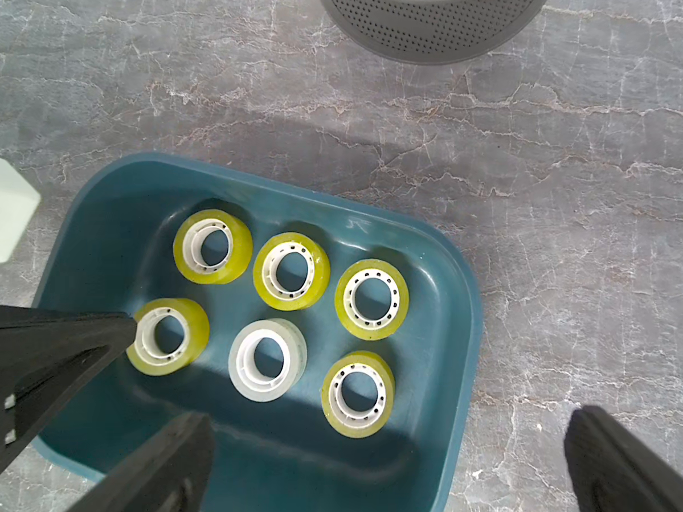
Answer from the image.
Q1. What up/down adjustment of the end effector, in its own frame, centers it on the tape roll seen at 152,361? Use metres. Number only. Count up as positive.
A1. -0.100

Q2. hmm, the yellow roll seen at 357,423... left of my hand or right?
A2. left

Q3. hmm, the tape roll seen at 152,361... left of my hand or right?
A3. left

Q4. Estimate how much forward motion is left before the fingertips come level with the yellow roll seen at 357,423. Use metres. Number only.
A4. 0.098

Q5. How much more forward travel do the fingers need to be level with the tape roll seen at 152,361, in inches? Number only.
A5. 4.9

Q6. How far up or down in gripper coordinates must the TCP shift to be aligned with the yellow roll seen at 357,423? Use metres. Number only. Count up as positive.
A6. -0.121

